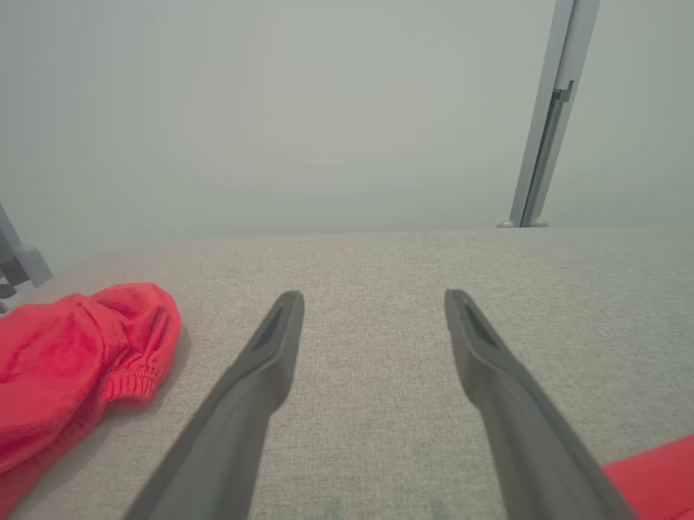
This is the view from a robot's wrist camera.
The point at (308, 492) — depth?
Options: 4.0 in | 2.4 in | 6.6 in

6.6 in

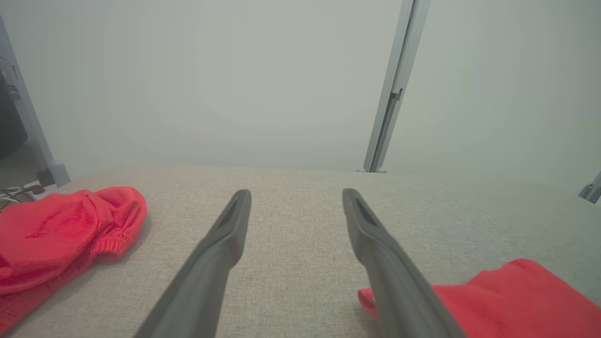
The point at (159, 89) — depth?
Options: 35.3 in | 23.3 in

23.3 in

